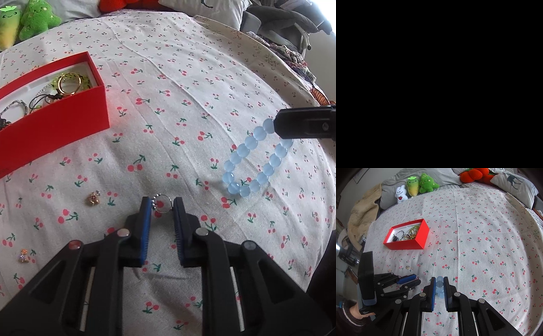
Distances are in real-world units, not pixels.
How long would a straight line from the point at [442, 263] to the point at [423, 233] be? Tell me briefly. About 12.2 centimeters, straight-line.
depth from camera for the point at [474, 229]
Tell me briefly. It's about 23.4 centimeters away.
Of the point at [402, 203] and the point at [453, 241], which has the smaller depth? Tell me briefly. Should be the point at [453, 241].
